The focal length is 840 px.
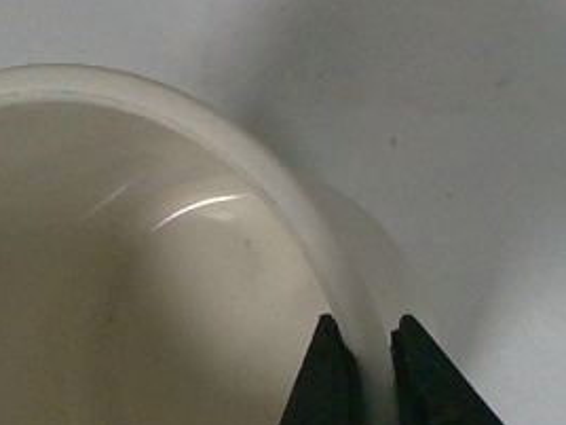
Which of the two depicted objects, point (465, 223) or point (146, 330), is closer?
point (146, 330)

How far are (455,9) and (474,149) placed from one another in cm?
3.7

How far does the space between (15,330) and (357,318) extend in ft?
0.29

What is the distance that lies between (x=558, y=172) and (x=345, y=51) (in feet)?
0.20

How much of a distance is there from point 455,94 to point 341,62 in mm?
31

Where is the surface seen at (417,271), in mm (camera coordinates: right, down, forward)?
(33, 14, 211)

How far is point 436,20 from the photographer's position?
0.707 feet

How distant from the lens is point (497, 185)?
8.19 inches

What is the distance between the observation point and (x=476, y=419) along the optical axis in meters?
0.08

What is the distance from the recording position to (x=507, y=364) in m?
0.20

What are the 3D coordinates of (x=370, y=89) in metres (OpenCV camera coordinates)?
(0.023, -0.032, 0.218)

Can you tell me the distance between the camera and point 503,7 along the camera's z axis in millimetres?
212

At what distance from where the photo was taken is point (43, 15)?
0.804 ft

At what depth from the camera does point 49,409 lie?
166mm

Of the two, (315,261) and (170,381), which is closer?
(315,261)

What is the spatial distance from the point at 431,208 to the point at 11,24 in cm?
13.6

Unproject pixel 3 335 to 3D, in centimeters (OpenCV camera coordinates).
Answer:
(-5.2, 2.2, 15.6)

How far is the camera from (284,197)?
0.09 m

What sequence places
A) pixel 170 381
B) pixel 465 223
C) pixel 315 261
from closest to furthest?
pixel 315 261 < pixel 170 381 < pixel 465 223

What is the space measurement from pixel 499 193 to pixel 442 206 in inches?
0.56

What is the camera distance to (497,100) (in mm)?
210

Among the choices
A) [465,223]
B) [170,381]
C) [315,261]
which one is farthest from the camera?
[465,223]
